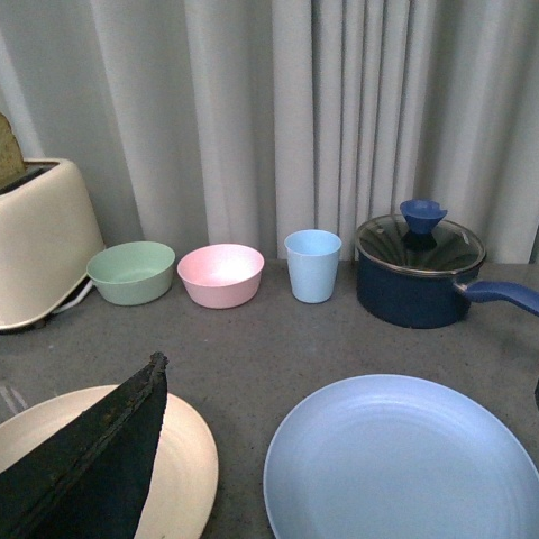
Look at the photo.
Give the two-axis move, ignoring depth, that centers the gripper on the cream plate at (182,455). 12.0 cm left, 25.7 cm down.
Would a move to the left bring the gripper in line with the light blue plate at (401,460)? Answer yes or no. No.
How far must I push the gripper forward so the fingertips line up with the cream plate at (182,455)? 17.8 cm.
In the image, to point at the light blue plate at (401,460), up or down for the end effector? Down.
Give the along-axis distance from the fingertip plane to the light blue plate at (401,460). 18.5 cm.
